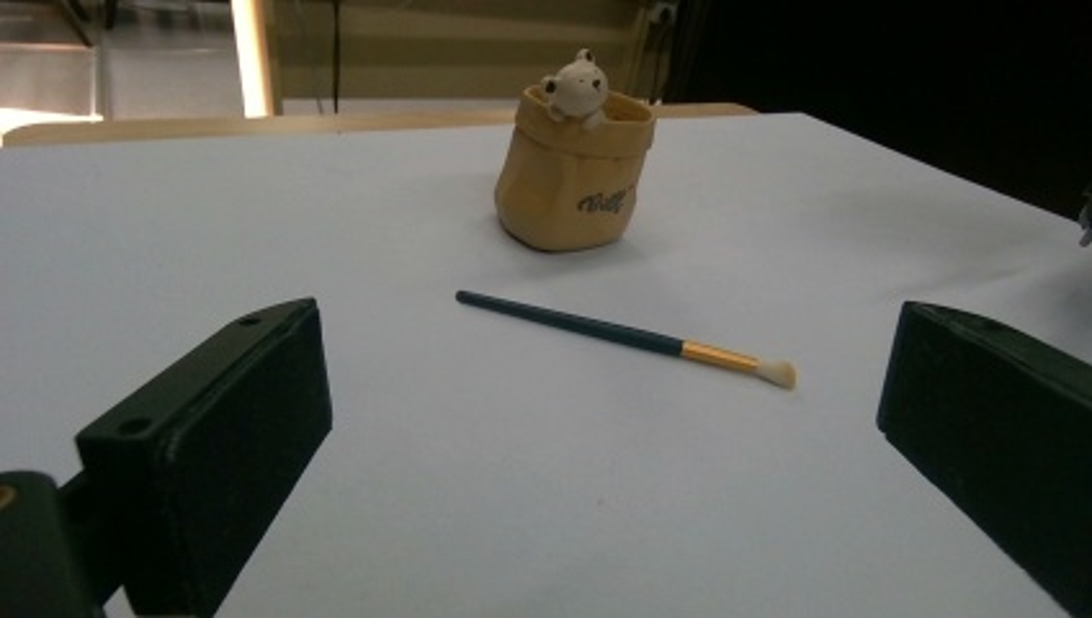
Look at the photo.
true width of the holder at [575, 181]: 0.07 m
